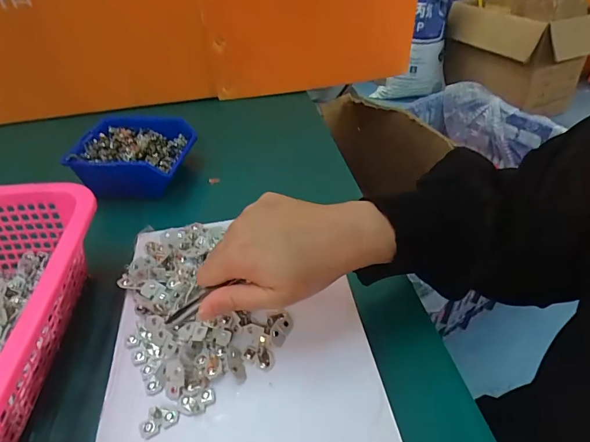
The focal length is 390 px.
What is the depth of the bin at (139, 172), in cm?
52.2
